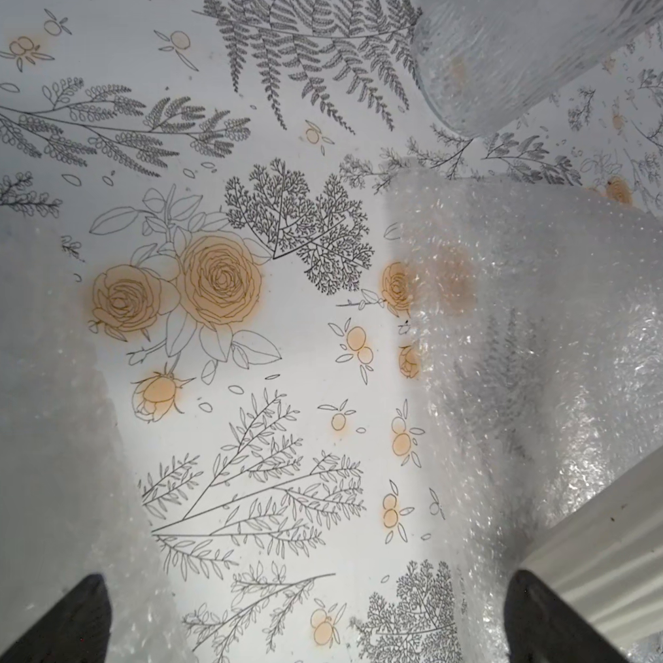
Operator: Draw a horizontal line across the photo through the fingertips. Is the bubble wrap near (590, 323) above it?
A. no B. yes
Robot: B
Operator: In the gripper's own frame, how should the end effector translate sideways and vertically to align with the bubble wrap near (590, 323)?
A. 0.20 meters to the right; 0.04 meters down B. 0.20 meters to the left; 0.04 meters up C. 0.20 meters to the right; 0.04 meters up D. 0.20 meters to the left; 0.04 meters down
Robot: A
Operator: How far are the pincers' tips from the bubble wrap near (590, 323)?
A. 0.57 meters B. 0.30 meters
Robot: B
